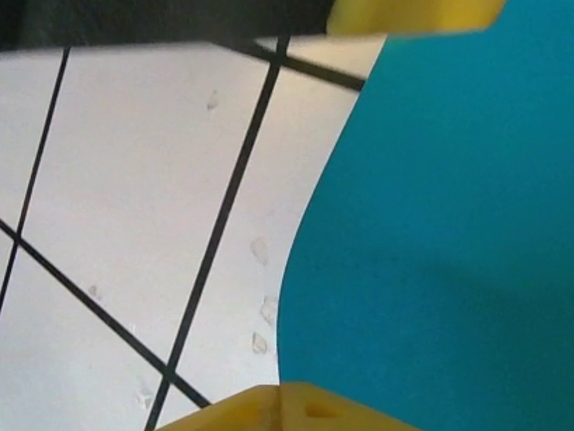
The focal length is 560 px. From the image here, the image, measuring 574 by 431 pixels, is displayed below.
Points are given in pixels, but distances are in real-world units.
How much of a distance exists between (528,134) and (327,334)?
0.07m

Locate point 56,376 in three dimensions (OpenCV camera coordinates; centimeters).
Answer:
(-8.7, 6.1, 20.6)

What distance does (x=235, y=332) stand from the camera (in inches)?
6.21

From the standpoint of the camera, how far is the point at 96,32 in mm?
62

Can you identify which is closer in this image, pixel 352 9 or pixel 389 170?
pixel 352 9

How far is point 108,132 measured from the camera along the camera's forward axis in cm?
19.3

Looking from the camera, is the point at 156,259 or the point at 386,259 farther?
the point at 156,259

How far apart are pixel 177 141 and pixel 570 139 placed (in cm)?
11.0

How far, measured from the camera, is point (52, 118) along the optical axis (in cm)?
21.4

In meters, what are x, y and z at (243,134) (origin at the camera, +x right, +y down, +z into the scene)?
(-0.013, -0.023, 0.158)

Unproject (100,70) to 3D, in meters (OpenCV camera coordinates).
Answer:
(-0.068, -0.052, 0.197)

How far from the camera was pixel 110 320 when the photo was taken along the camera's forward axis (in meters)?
0.19

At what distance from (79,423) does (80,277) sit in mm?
53

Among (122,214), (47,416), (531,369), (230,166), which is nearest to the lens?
(531,369)

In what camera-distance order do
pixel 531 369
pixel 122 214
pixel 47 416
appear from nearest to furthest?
pixel 531 369
pixel 122 214
pixel 47 416

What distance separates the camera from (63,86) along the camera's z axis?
21.0 centimetres

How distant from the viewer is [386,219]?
0.13 metres

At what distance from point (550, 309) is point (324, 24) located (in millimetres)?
78

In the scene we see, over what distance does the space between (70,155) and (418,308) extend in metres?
0.14

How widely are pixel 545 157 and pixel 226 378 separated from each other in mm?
102

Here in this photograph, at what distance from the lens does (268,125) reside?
6.03 inches

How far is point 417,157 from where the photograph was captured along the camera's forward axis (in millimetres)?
128

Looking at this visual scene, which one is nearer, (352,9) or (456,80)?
(352,9)
